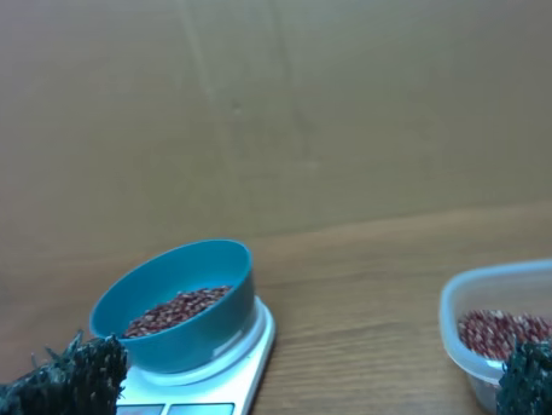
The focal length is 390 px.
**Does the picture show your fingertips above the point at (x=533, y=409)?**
yes

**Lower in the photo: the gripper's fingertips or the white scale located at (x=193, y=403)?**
the white scale located at (x=193, y=403)

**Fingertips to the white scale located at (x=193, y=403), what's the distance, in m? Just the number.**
0.318

